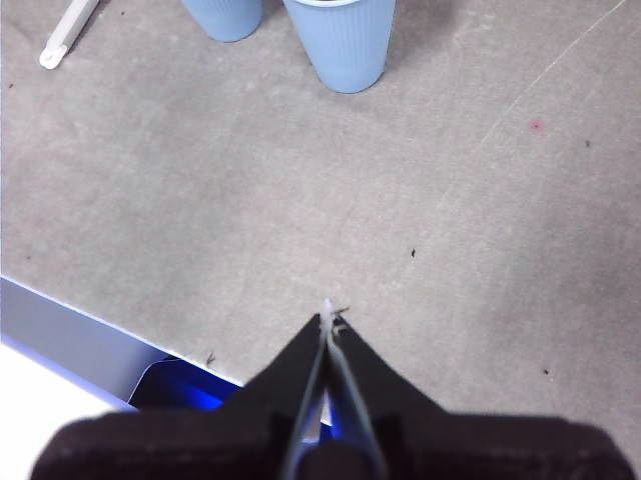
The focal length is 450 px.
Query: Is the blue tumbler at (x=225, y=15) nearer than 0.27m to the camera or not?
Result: no
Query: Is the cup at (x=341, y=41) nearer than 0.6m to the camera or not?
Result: yes
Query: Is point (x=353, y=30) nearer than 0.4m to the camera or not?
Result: yes
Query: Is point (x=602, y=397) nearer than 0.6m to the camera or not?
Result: yes
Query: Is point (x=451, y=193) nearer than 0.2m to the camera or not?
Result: no
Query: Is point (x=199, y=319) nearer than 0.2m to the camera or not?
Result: no
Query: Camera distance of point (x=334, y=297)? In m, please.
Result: 0.320
